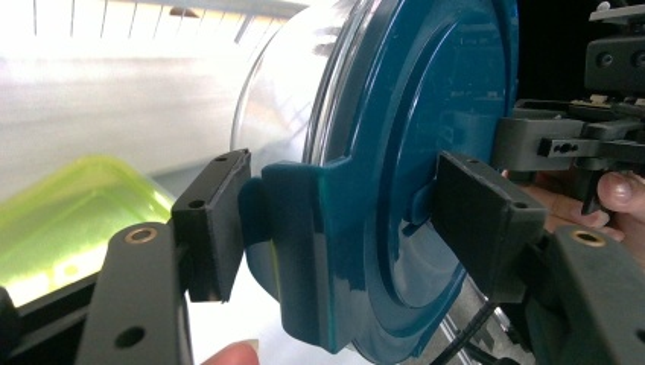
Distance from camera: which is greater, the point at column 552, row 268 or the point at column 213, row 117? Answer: The point at column 213, row 117
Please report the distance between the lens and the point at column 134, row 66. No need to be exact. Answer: Roughly 334 mm
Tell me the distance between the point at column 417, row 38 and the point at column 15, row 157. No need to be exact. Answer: Roughly 292 mm
